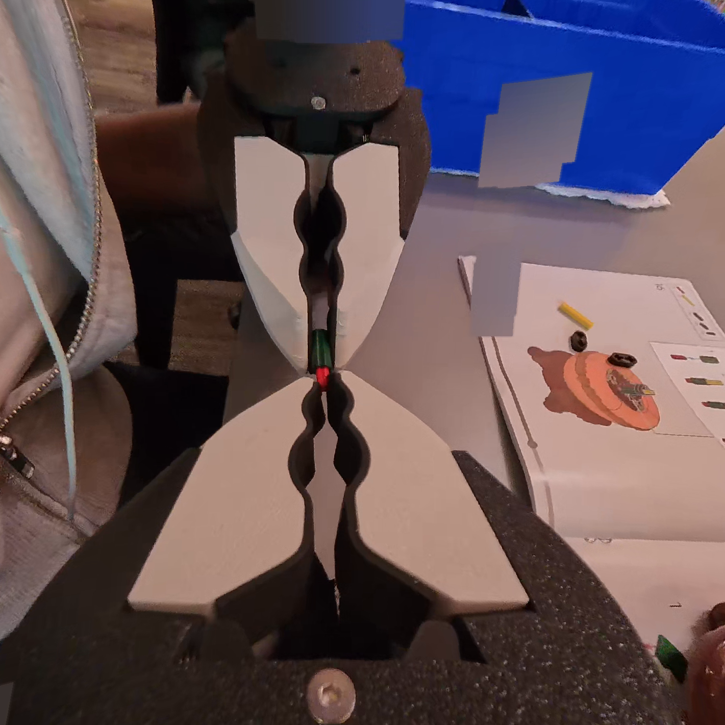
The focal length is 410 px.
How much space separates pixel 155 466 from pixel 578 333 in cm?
30.0

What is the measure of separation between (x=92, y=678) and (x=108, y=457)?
0.712 feet

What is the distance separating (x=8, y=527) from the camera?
15.9 cm

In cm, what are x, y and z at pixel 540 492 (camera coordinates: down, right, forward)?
(6.1, 8.1, 18.9)

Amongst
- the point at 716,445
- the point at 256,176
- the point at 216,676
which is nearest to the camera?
the point at 216,676

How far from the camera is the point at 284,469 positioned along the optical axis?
85 mm

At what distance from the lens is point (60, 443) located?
191 millimetres

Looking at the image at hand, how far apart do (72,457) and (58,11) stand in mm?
171

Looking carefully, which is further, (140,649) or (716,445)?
(716,445)

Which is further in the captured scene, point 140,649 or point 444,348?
point 444,348

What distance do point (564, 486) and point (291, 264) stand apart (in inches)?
6.23

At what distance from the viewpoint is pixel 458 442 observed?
0.680 ft

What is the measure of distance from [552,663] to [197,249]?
328mm

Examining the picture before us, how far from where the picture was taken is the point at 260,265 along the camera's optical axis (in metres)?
0.147

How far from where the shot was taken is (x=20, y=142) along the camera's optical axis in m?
0.147

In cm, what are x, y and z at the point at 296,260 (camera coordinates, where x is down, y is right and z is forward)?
(-3.5, -2.4, 15.0)

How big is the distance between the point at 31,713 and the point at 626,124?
45.2 centimetres

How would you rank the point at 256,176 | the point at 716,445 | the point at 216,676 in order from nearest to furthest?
the point at 216,676 < the point at 256,176 < the point at 716,445

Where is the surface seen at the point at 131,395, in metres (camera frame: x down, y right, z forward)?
(0.028, -0.190, 0.324)

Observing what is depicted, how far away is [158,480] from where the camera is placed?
3.18 inches

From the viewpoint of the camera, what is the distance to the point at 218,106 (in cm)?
16.8

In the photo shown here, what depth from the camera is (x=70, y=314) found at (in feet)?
0.604
